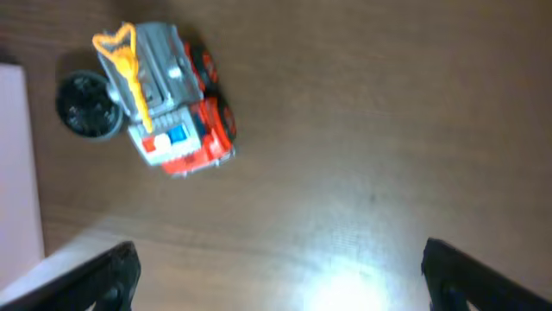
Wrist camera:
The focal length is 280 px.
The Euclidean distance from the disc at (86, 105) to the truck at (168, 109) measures 92 mm.
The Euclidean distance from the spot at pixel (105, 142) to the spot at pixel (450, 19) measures 303 mm.
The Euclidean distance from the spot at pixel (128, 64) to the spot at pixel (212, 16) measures 92 mm.
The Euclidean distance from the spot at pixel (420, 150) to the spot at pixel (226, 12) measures 198 mm.
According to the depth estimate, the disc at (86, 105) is 212 mm from the camera.
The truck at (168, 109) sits 168 mm from the camera.
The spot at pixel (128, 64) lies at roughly 155 mm from the camera.
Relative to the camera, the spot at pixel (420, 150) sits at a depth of 243 mm.
